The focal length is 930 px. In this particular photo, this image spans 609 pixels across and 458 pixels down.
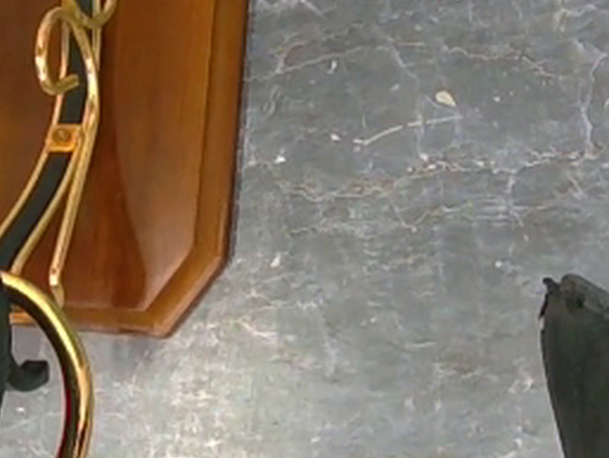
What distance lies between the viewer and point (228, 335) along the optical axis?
1.354 ft

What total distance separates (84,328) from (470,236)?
0.18 metres

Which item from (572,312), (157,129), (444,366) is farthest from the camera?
(157,129)

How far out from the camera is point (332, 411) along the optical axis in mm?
399

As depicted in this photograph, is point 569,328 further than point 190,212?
No

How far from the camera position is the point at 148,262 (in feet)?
1.35

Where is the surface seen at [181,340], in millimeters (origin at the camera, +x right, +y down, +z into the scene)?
(-56, 50, 418)

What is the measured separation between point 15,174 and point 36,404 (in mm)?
108

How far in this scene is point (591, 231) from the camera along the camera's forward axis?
380 millimetres

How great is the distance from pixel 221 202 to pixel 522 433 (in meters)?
0.16

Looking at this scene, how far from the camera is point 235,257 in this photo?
1.362 feet

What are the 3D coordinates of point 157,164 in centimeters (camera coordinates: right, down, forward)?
(-6.6, -2.9, 41.4)

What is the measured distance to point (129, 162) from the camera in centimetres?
41.8

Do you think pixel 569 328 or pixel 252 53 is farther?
pixel 252 53

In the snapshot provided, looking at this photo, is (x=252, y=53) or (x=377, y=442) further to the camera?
(x=252, y=53)

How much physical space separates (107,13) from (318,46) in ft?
0.32

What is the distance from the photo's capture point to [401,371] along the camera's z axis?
1.291ft

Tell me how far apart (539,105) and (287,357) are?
5.97 inches

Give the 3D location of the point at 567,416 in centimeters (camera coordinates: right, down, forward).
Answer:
(3.9, 2.8, 14.1)

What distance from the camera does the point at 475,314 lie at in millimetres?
388

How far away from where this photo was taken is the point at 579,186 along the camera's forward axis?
1.256 ft

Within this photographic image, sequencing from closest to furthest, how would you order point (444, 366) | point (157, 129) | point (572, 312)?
point (572, 312) < point (444, 366) < point (157, 129)

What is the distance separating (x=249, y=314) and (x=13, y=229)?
10.9cm
